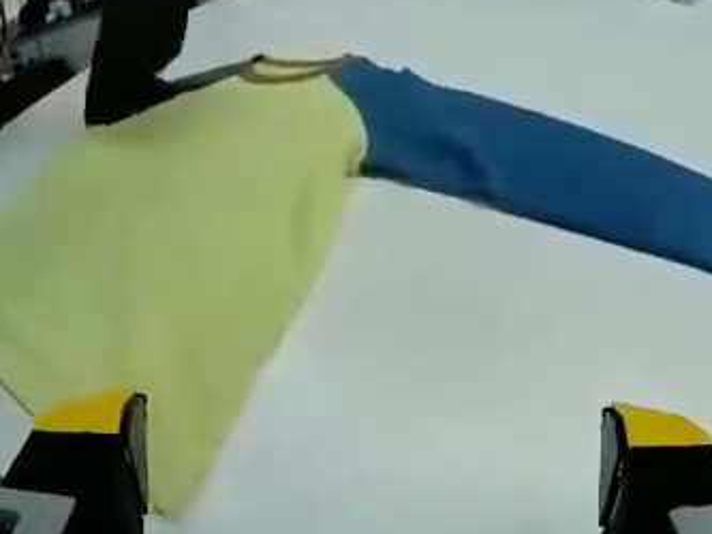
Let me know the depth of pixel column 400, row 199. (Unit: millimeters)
Maybe 278 millimeters.
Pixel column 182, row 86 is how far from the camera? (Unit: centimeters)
48.3 centimeters.
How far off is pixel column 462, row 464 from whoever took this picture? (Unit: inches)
That's 6.3 inches.
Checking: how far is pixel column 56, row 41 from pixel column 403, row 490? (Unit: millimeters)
Roughly 2850 millimeters in a straight line.
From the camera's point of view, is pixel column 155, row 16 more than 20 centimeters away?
Yes
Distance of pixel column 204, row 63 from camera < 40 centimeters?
No
